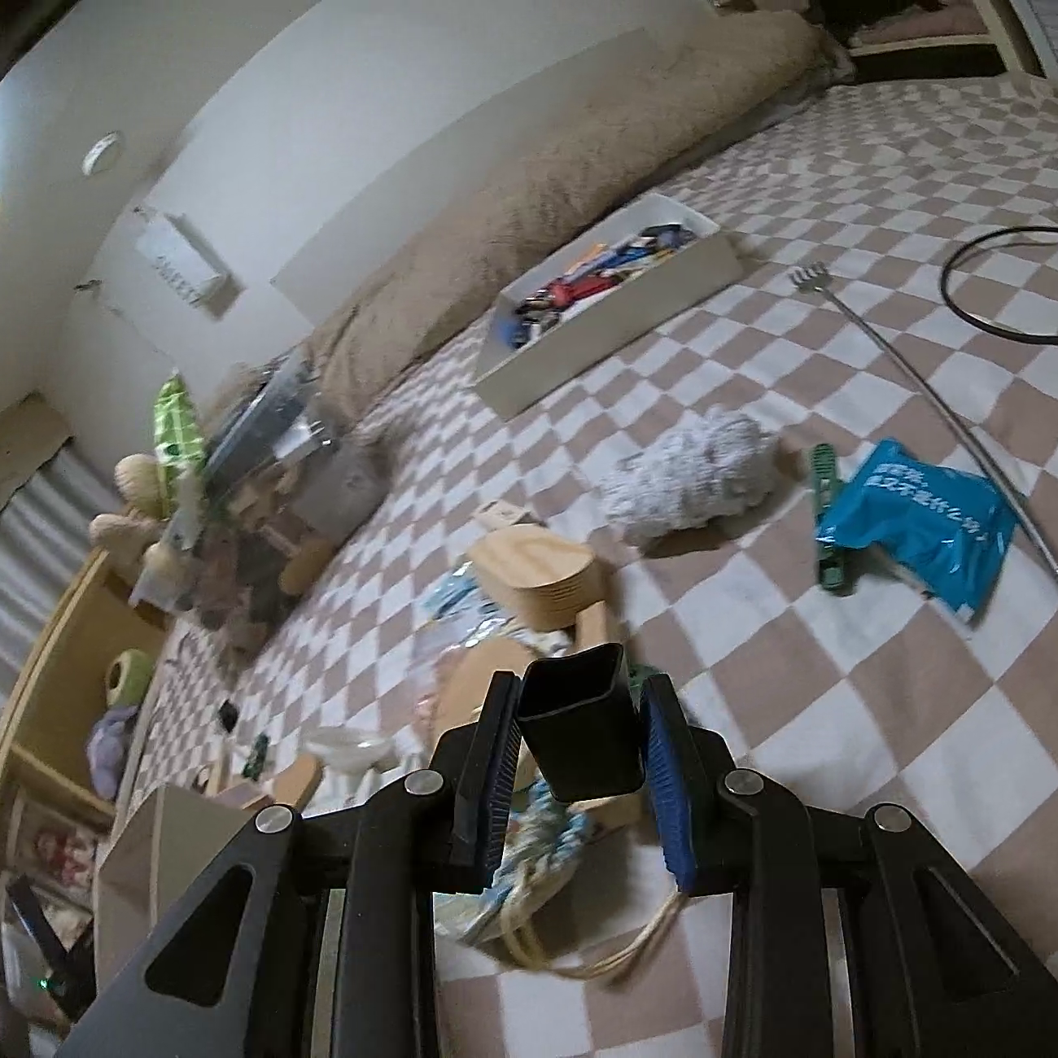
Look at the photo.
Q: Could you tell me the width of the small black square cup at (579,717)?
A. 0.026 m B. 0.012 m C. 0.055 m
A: A
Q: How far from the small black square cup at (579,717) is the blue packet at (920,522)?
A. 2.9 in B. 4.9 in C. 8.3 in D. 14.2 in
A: B
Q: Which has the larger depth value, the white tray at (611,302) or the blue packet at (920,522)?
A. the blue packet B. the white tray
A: B
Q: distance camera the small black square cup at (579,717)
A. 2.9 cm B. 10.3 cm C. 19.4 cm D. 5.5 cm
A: B
